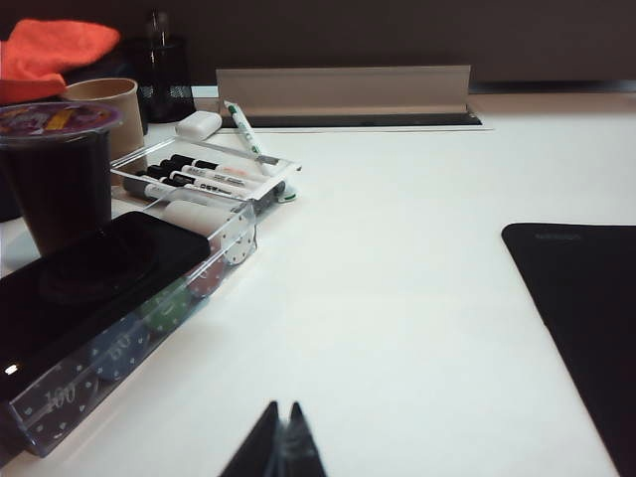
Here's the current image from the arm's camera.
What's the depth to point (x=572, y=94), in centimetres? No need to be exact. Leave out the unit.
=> 68
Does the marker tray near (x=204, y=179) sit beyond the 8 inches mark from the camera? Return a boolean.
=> true
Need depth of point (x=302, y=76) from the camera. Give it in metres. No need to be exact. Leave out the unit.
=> 0.64
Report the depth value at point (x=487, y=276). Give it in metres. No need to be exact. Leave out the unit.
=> 0.34
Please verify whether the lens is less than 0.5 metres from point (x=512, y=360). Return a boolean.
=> true
